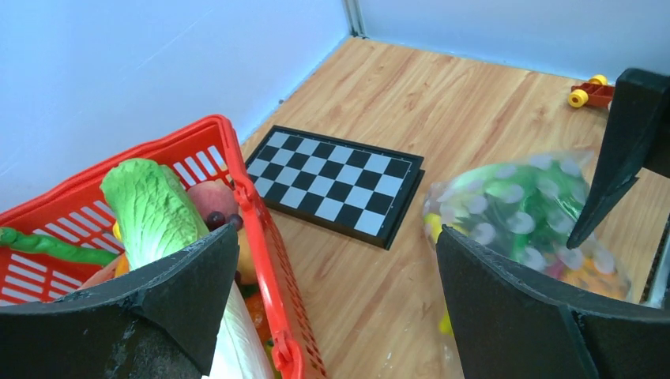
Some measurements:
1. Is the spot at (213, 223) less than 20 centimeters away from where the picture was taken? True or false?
false
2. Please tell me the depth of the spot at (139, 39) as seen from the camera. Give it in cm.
approx. 53.9 centimeters
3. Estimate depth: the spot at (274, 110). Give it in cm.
approx. 81.3 centimeters
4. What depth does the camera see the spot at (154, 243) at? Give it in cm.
approx. 31.2 centimeters
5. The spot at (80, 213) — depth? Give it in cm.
approx. 42.2 centimeters
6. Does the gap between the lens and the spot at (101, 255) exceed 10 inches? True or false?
true
